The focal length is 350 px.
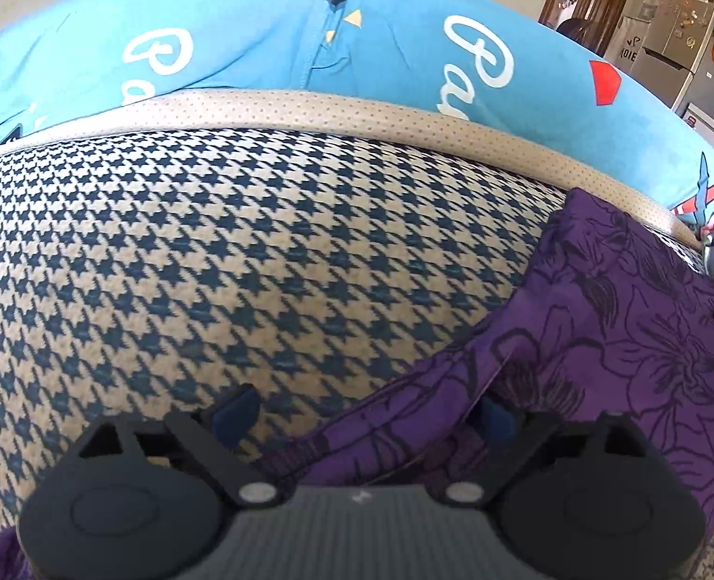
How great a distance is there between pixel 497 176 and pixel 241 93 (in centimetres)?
25.5

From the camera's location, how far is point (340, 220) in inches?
9.04

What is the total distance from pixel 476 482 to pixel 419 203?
22.1 centimetres

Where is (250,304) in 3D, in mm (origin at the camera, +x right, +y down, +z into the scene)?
(-57, 7, 182)

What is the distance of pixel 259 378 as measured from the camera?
16.0 centimetres

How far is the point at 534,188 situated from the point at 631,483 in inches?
13.11

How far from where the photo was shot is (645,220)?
35.0 centimetres

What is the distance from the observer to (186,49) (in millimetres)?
244

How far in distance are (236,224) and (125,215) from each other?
0.086 meters

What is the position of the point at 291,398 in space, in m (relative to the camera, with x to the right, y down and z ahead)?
(-0.031, 0.051, 0.158)

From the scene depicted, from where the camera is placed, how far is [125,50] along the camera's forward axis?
231 millimetres

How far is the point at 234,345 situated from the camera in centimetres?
16.7

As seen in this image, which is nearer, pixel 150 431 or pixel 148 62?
pixel 150 431

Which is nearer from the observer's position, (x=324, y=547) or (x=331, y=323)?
(x=324, y=547)

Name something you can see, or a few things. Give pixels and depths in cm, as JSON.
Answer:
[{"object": "houndstooth seat cushion", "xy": [240, 245], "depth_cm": 20.4}, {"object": "blue printed cover", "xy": [258, 48], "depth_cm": 26.1}]

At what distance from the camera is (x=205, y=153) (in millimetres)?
255

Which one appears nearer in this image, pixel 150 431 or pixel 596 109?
pixel 150 431

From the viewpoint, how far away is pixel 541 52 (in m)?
0.269
